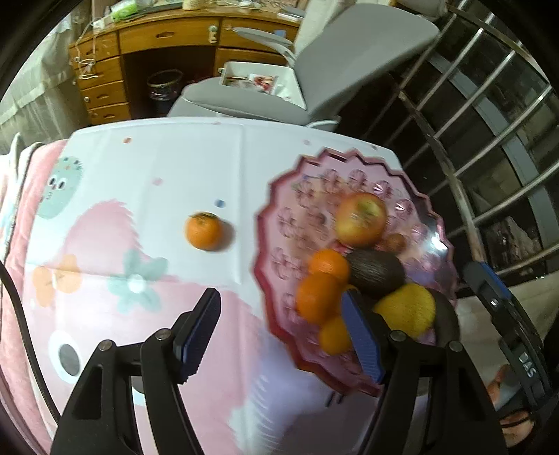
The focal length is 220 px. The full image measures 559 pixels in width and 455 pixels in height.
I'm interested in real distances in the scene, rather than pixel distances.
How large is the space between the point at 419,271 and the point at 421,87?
21.02 inches

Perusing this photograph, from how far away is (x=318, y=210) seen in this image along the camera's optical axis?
25.2 centimetres

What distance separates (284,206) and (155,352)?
0.17 meters

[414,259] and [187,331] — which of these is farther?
[414,259]

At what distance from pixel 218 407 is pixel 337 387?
0.13m

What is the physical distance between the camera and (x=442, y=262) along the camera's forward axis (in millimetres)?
238

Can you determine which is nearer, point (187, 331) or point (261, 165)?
point (187, 331)

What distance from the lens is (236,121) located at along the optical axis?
31.0cm

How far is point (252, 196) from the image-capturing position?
0.873ft

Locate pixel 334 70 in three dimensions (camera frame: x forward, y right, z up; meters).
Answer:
(0.390, 0.135, 0.401)

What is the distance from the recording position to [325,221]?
10.36 inches

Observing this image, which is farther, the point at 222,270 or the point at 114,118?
the point at 114,118

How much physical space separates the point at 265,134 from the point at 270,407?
0.37 m

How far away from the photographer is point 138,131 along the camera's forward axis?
0.26 m

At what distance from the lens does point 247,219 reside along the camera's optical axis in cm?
25.3

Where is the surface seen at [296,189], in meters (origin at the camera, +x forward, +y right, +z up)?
(0.218, 0.018, 0.050)

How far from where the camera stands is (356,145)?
362mm

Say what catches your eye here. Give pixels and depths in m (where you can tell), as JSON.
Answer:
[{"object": "desk", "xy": [157, 46]}, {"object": "apple", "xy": [362, 219], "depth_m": 0.218}, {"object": "cartoon-printed table", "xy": [168, 165], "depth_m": 0.253}, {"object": "chair", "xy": [332, 70], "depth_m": 0.397}, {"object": "scalloped plate", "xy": [280, 196], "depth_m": 0.199}, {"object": "avocado", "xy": [376, 277], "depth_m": 0.211}]
